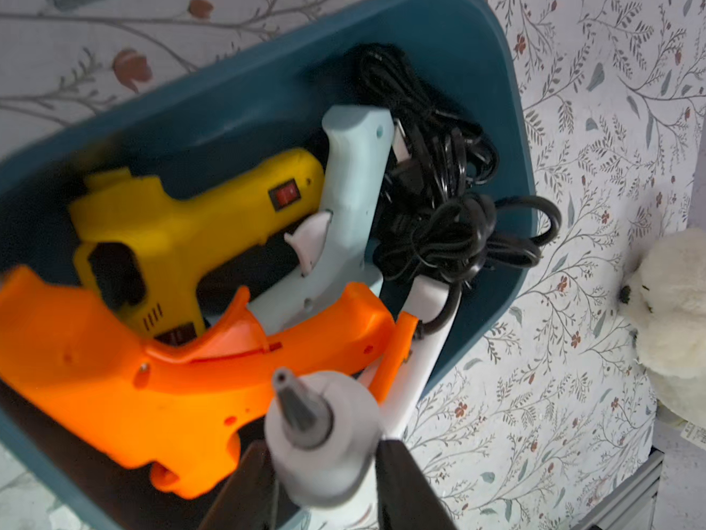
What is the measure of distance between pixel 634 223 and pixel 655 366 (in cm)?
14.5

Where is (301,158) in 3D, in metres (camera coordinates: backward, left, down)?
(-0.165, 0.025, -0.047)

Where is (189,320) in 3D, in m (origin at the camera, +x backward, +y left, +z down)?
(-0.144, 0.067, 0.021)

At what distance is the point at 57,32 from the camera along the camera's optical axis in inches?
5.18

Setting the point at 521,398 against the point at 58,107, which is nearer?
the point at 58,107

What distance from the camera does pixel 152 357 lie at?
0.110m

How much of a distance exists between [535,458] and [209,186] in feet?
1.344

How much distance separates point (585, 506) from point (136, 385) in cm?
59.0

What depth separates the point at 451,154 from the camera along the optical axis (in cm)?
18.5

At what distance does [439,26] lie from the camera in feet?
0.559

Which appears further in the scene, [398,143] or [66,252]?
[398,143]

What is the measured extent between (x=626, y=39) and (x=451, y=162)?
0.288 metres

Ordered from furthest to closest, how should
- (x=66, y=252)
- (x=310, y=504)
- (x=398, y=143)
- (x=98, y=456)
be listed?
(x=398, y=143)
(x=66, y=252)
(x=98, y=456)
(x=310, y=504)

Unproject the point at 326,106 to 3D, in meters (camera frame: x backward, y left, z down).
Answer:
(-0.190, 0.015, -0.080)

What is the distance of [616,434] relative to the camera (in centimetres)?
49.3

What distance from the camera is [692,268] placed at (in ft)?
1.247

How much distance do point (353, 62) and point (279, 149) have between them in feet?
0.198

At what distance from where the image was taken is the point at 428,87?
0.199 m

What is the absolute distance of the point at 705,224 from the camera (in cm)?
55.3

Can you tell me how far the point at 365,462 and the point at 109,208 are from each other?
12.1cm

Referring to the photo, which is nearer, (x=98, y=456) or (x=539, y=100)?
(x=98, y=456)

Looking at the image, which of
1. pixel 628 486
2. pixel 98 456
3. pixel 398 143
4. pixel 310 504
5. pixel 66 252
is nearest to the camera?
pixel 310 504

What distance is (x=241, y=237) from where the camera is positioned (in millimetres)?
154
